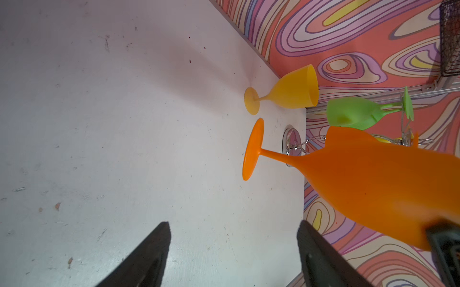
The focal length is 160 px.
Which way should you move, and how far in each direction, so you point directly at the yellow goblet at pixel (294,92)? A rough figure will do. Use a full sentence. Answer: In the plane perpendicular to the gripper's axis, the tool must move to align with the yellow goblet by 14 cm right and 2 cm up.
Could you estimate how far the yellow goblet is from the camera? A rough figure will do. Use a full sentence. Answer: Relative to the camera, the yellow goblet sits at a depth of 35 cm.
